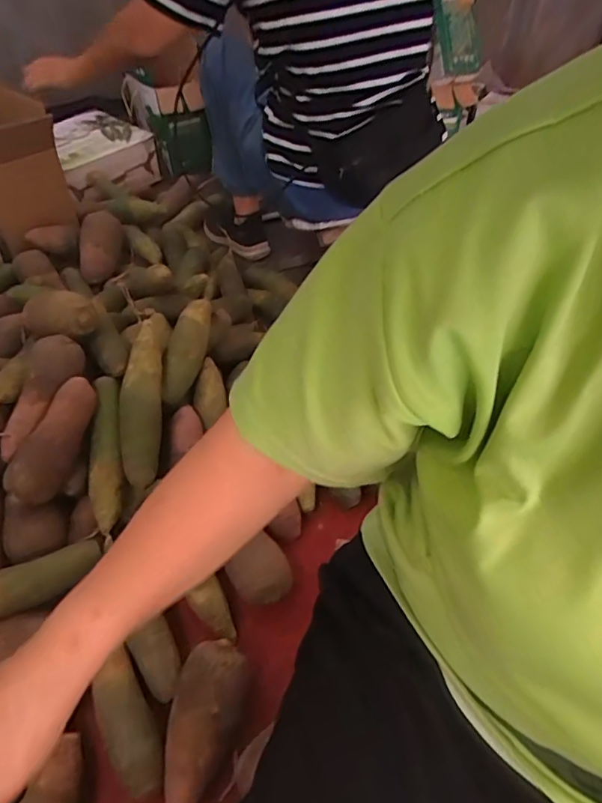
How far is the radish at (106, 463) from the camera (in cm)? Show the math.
Endpoints: (106, 376), (105, 549)
Real size: about 23.9 cm
Size in pixels = sqrt((106 - 105)^2 + (549 - 376)^2) = 173 px
Focal length: about 520 px
Distance = focal length * real size / size in pixels = 520 * 23.9 / 173 = 71.8 cm
